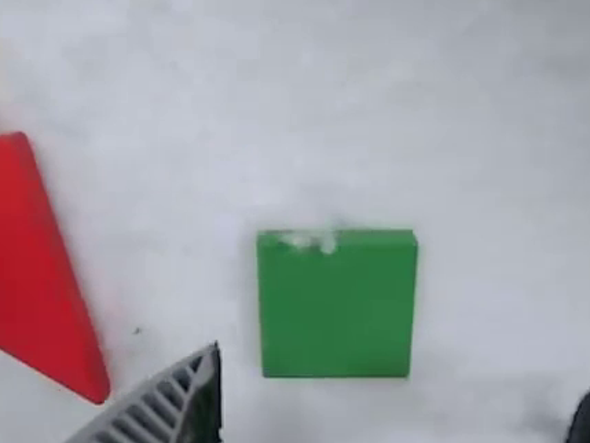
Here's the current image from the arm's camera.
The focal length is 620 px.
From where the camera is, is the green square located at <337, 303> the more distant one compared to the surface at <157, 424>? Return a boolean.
True
